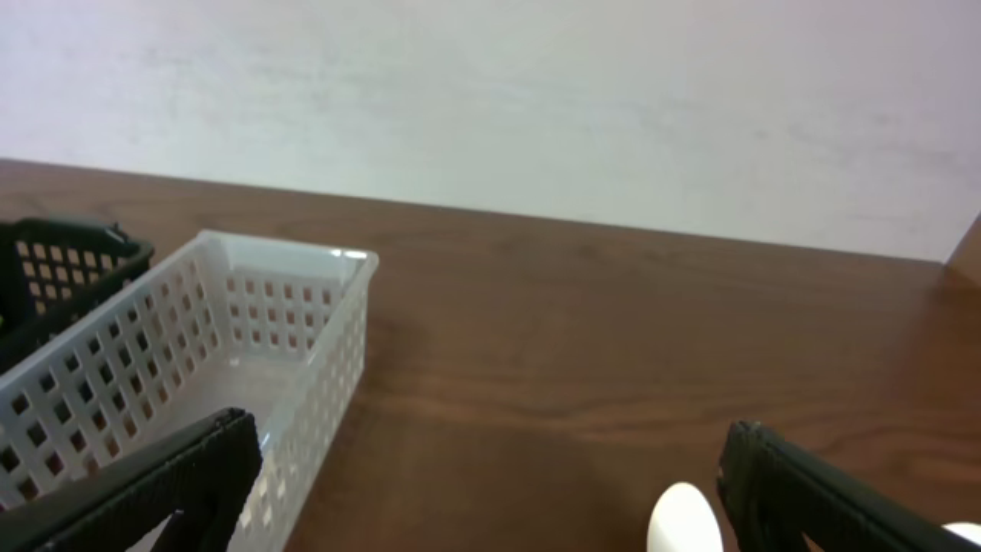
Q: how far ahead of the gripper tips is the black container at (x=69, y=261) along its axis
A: approx. 22.0 cm
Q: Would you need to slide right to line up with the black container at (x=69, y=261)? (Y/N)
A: N
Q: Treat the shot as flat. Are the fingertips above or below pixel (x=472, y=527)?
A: above
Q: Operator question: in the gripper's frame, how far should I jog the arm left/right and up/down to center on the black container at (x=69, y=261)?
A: 27.2 cm left, 5.4 cm down
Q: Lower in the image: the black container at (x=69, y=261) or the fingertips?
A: the fingertips
